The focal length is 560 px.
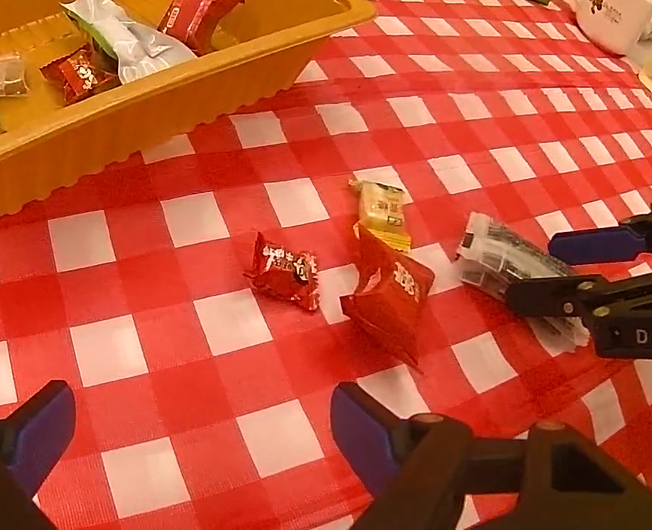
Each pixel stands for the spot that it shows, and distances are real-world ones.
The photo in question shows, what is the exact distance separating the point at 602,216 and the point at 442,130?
13.3 cm

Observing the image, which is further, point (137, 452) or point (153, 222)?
point (153, 222)

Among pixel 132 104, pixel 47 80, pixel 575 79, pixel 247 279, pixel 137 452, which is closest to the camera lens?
pixel 137 452

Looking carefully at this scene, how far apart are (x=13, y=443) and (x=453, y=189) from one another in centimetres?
28.9

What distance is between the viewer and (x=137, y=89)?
0.212m

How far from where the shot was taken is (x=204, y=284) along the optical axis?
0.817 feet

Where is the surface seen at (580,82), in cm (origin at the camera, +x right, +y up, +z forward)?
(24.9, 16.6, 47.5)

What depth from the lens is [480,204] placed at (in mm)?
334

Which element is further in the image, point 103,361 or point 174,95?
point 174,95

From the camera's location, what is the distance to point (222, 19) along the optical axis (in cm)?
36.4

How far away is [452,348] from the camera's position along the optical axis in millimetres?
268

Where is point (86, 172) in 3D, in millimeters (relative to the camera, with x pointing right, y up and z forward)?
(-116, 46, 256)

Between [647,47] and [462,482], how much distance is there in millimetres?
715

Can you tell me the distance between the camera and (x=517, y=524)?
2.60 inches

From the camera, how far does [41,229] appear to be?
0.781 ft

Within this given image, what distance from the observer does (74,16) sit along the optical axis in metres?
0.303

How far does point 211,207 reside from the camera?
273mm

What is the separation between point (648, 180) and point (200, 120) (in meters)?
0.370

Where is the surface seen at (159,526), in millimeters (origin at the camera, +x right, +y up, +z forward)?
(-57, -97, 184)

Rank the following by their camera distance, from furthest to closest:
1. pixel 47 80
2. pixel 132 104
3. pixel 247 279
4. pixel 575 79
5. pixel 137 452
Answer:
1. pixel 575 79
2. pixel 47 80
3. pixel 247 279
4. pixel 132 104
5. pixel 137 452

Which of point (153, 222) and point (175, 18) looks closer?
point (153, 222)

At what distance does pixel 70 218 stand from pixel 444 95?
10.59 inches

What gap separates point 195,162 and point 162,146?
0.81 inches
